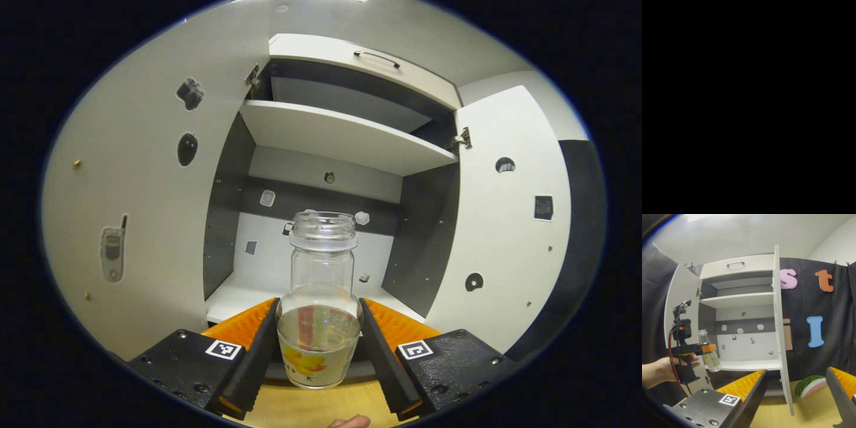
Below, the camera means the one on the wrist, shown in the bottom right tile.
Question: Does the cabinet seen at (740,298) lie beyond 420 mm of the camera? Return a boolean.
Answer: true

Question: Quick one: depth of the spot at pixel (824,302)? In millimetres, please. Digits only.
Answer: 911

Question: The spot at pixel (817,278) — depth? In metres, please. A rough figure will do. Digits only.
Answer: 0.93

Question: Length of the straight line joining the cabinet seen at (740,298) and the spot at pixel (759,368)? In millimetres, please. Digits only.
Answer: 479

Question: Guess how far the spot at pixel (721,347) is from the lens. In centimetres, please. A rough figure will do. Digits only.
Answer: 96

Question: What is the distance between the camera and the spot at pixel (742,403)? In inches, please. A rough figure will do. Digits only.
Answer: 3

